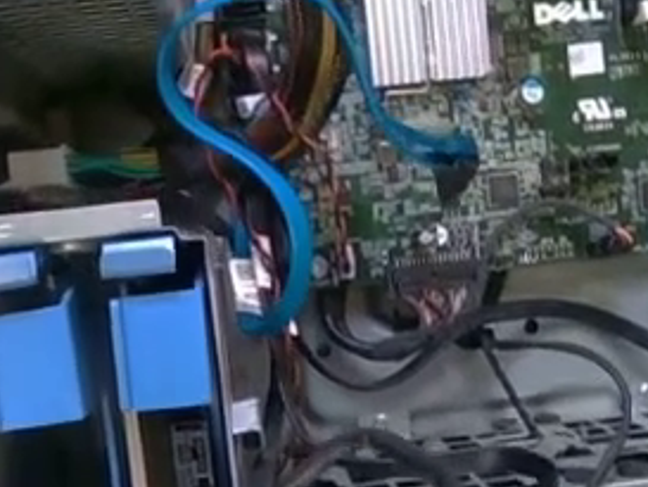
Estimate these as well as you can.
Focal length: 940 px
Work out how far the disk at pixel (164, 378) is from the camera's viewpoint.
21.0 centimeters.

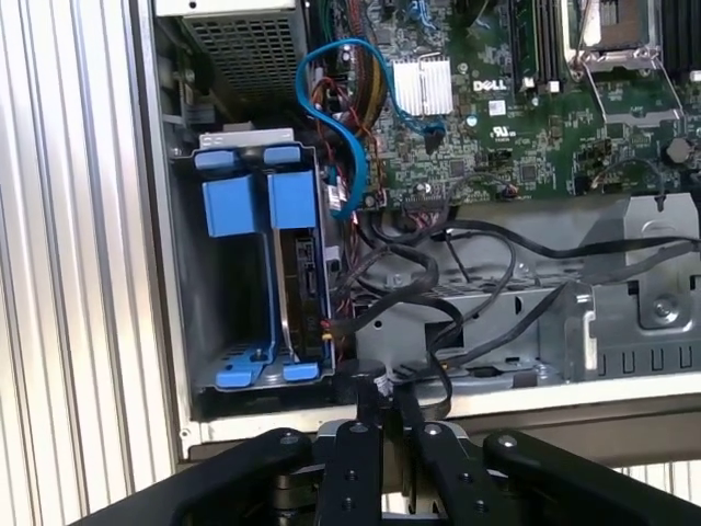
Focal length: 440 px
Work out how far the disk at pixel (303, 274) is from the camera's viewpoint.
21.3 centimeters.

